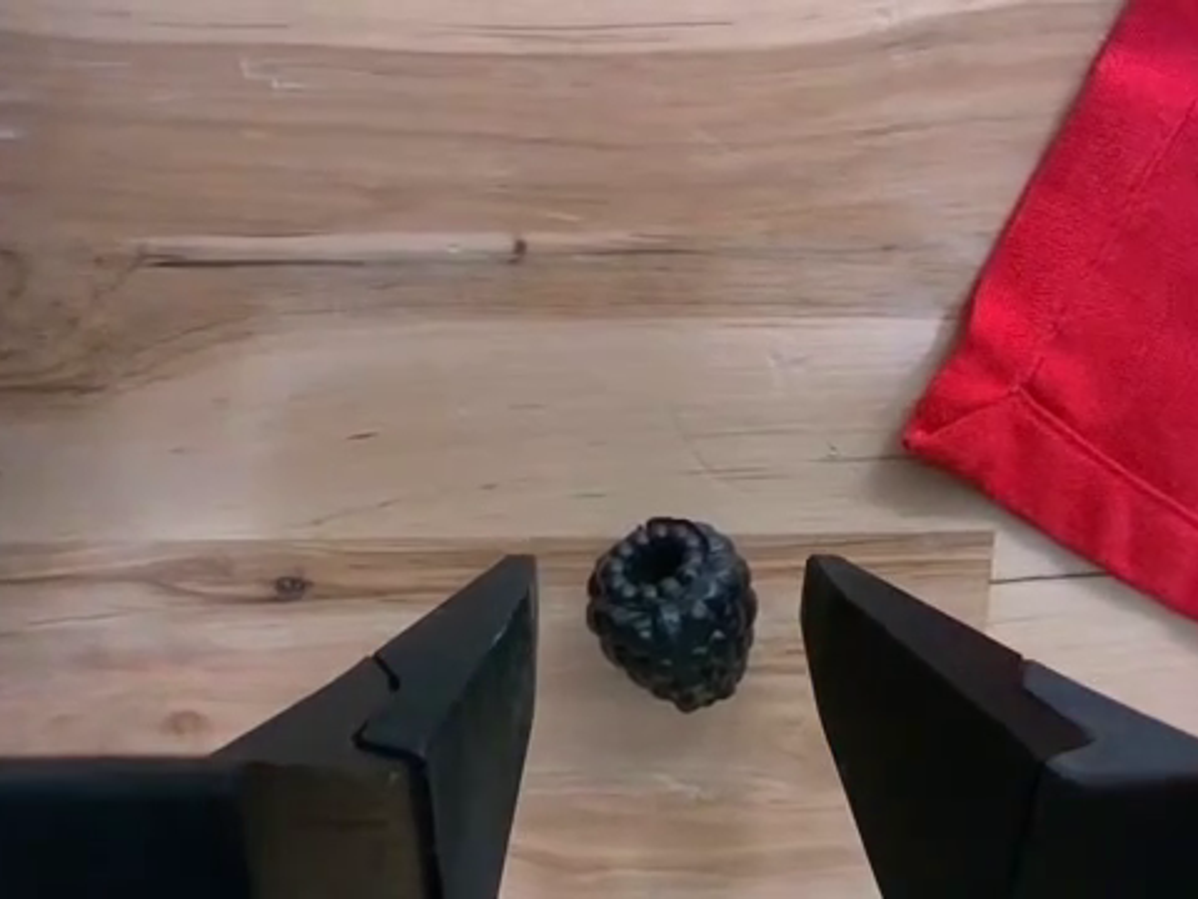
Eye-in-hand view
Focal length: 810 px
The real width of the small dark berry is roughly twenty-six millimetres.
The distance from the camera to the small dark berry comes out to one hundred five millimetres.
